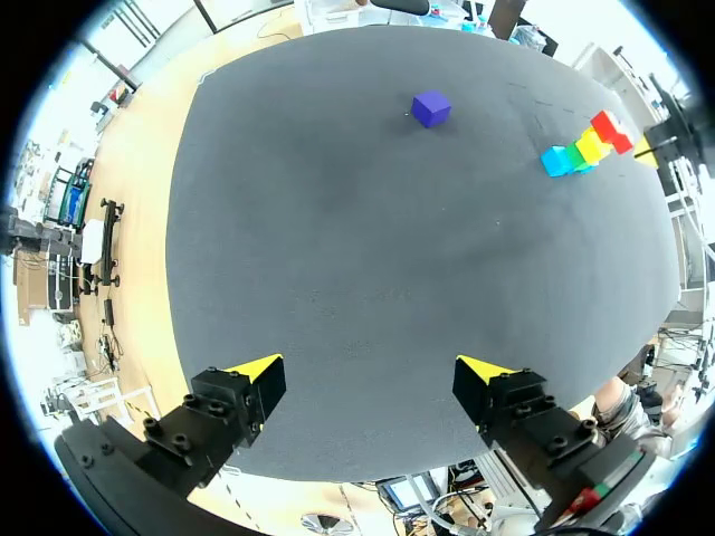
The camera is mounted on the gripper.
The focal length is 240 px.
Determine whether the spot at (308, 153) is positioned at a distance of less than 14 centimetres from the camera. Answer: no
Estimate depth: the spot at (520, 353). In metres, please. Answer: about 0.204 metres
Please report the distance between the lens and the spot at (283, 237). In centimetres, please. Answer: about 22.2 centimetres
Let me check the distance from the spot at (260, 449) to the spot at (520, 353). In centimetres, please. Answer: about 32.4 centimetres
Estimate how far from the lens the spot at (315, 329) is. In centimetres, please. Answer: about 21.5 centimetres
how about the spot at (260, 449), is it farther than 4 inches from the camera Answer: yes
